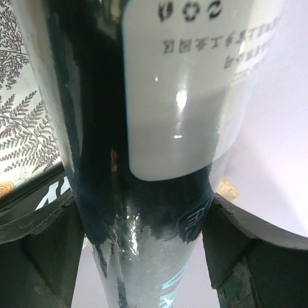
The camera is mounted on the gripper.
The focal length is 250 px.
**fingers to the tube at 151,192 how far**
I estimate 67 millimetres.

